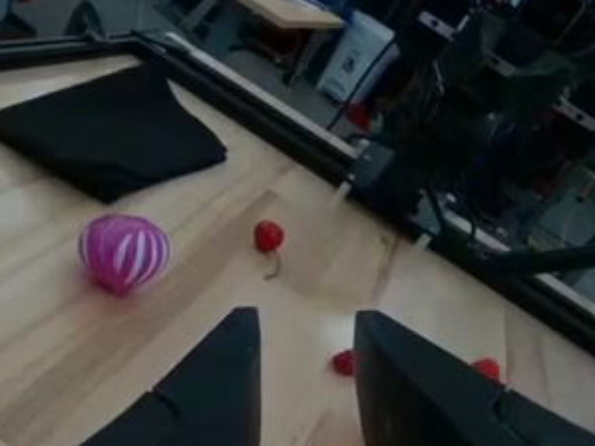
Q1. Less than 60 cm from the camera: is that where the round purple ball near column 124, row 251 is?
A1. yes

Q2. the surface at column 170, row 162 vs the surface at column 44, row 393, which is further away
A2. surface at column 170, row 162

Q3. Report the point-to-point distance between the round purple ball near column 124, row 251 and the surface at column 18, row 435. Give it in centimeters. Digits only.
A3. 12.4

